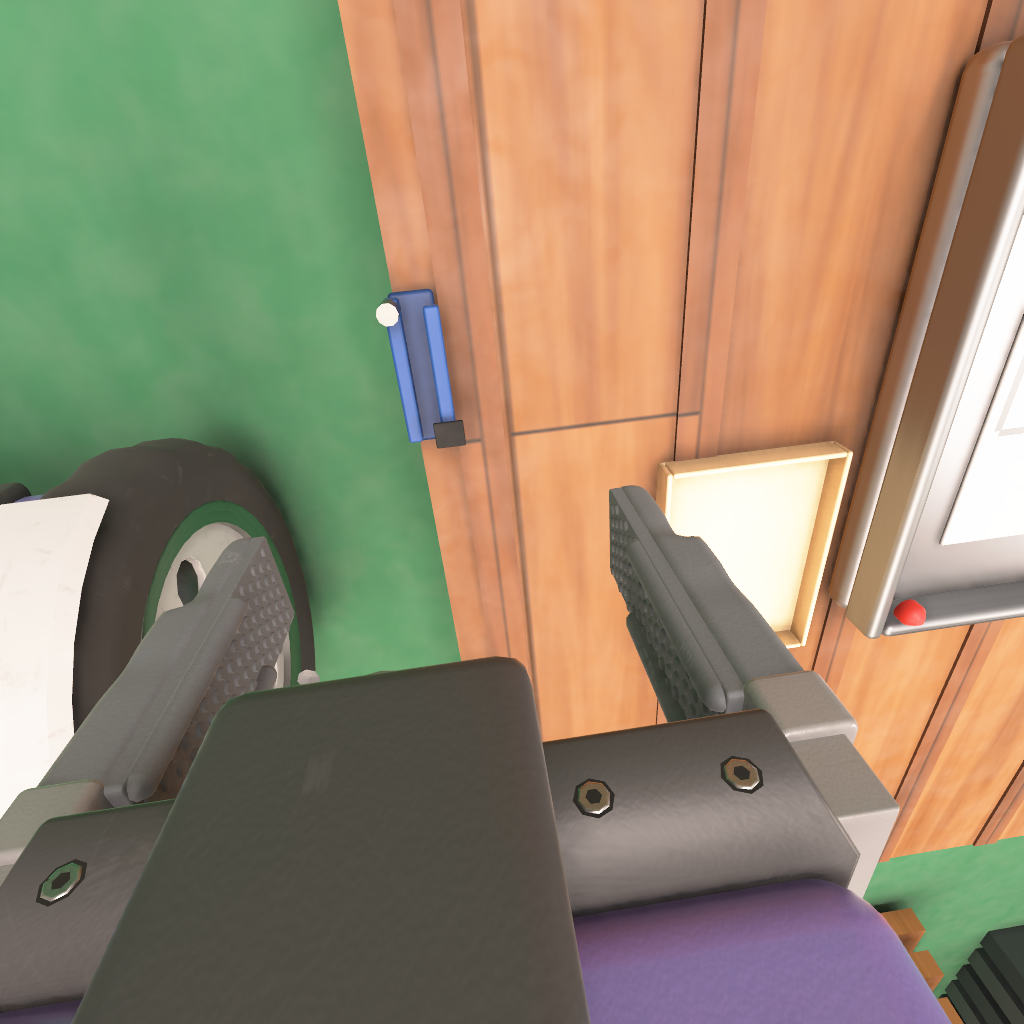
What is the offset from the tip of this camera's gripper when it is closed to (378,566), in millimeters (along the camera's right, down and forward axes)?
(-126, 47, 432)

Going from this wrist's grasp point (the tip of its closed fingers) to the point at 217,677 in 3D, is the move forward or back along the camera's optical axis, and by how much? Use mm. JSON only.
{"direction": "back", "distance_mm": 43}

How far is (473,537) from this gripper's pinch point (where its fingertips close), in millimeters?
235

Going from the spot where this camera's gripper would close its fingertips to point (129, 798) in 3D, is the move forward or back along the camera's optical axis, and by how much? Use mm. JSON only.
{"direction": "back", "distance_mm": 72}

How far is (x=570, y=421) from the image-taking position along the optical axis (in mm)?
358

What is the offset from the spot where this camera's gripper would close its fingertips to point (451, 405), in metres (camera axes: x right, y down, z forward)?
(-0.017, -0.075, 0.166)

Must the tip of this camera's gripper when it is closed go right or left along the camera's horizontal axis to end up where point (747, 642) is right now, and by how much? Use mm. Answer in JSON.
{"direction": "right", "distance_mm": 60}

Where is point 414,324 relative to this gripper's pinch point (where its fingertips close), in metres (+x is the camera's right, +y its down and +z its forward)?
(-0.037, -0.120, 0.155)

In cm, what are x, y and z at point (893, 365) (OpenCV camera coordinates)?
(24.7, -9.5, 35.0)

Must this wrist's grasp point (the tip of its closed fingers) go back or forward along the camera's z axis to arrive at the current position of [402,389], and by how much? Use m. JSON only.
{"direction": "forward", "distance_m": 0.166}

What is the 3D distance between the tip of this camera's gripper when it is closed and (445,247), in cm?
21.1

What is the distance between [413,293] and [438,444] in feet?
0.28

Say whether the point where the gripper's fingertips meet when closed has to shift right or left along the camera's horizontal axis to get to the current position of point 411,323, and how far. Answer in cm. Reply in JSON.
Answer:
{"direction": "left", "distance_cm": 3.9}

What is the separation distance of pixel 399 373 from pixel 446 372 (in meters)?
0.03

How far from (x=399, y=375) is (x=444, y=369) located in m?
0.03

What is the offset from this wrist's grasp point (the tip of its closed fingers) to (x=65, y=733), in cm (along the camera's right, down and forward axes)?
(-17.2, 8.3, 7.5)

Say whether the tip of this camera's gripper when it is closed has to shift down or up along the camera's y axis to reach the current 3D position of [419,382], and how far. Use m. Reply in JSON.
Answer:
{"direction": "up", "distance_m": 0.090}

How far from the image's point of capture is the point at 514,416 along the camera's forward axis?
1.156 feet

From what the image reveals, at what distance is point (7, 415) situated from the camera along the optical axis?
0.47 meters

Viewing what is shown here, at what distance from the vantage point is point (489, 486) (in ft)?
1.22
